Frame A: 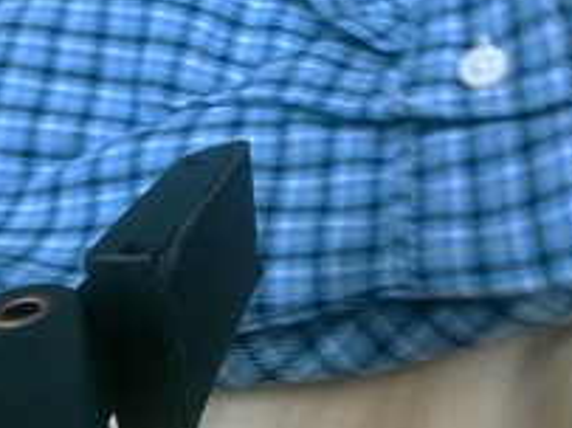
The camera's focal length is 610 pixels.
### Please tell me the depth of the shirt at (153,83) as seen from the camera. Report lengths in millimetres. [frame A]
181 millimetres or so.

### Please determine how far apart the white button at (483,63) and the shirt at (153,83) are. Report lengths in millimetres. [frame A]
Best guess: 93 millimetres.

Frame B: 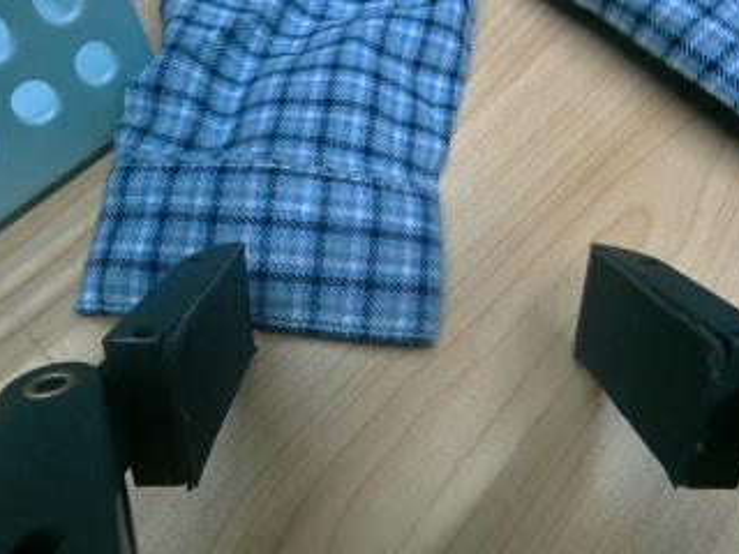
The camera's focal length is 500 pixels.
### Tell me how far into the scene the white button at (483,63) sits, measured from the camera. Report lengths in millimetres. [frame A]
That's 143 millimetres.

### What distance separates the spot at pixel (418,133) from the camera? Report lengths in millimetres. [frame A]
I'd say 149 millimetres.

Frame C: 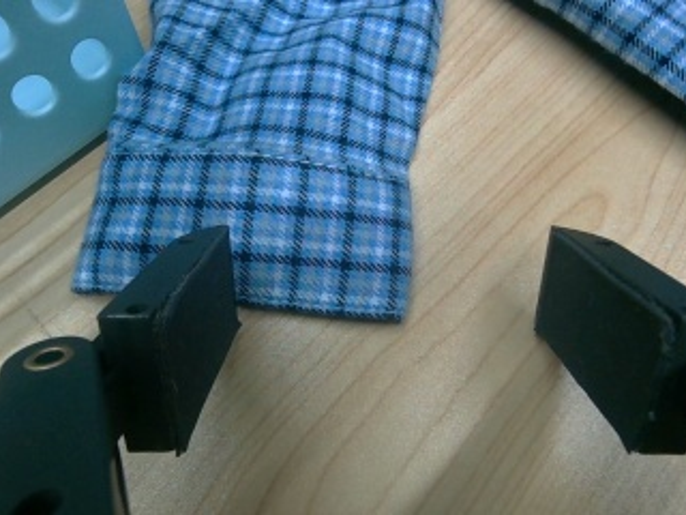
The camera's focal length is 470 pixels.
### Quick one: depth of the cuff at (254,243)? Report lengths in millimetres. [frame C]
The cuff at (254,243) sits about 104 millimetres away.

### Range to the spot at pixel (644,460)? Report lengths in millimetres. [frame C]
About 91 millimetres.

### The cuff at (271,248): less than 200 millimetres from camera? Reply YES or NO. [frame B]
YES

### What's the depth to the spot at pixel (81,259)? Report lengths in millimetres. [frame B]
Its depth is about 114 millimetres.

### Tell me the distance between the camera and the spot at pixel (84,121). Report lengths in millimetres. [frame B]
Around 114 millimetres.

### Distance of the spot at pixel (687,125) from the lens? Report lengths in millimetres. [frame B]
Depth: 130 millimetres.

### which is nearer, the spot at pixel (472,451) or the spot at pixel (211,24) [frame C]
The spot at pixel (472,451), it seems.

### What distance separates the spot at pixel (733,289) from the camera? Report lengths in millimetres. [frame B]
It's 110 millimetres away.

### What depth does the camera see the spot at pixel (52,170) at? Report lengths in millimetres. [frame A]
The depth is 179 millimetres.

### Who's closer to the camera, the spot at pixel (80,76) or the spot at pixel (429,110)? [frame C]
Closer: the spot at pixel (80,76)

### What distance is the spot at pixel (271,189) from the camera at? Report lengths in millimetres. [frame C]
About 105 millimetres.

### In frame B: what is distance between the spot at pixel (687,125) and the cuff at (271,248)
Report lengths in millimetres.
The distance is about 112 millimetres.

